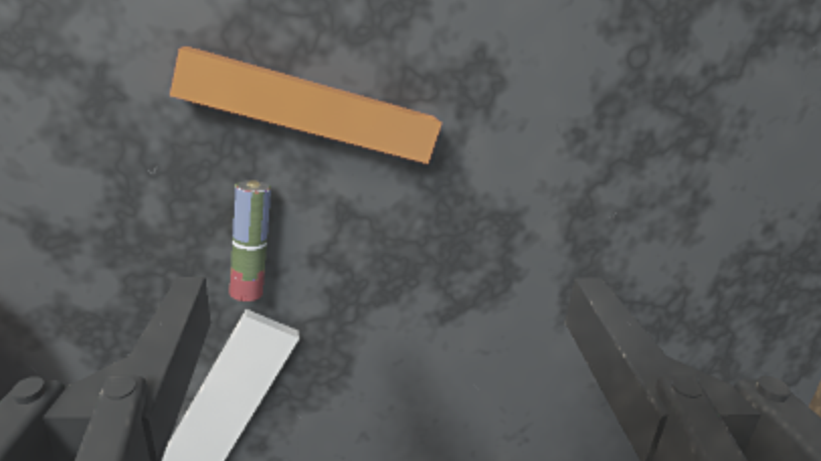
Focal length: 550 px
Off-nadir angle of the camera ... 27°
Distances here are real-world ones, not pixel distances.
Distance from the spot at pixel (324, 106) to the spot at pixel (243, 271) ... 0.08 m
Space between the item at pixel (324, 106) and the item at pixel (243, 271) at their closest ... 0.03 m
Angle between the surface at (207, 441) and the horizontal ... 0°
